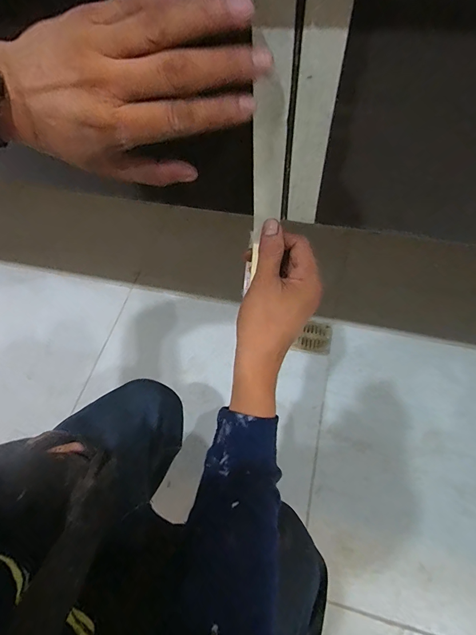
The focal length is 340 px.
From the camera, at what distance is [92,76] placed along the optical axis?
19.3cm

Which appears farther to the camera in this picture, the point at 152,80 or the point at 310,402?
the point at 310,402

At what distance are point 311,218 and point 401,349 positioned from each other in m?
0.694

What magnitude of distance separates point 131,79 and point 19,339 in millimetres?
1008

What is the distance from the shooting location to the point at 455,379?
0.825 meters

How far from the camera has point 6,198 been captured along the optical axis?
1272 millimetres

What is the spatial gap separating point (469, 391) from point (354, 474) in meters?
0.352

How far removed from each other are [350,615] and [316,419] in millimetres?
356

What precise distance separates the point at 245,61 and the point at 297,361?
742mm

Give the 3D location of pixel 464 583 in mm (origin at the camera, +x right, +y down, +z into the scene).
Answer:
(426, 502, 638)

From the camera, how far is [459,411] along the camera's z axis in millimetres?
793

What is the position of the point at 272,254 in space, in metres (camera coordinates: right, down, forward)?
(0.031, -0.056, 0.305)

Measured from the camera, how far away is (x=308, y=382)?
2.753 feet

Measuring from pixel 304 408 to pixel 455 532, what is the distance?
376mm

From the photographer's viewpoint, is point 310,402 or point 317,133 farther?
point 310,402

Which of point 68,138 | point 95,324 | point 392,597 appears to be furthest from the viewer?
point 95,324

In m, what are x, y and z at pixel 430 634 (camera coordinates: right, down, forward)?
(0.344, 0.567, 0.606)

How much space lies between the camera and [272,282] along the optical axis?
0.984 ft

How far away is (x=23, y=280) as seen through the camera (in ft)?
3.711

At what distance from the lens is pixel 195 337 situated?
3.046 feet

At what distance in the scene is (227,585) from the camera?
278mm

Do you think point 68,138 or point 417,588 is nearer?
point 68,138

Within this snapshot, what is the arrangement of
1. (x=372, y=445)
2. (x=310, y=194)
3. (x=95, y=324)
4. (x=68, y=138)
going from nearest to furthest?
(x=68, y=138) < (x=310, y=194) < (x=372, y=445) < (x=95, y=324)
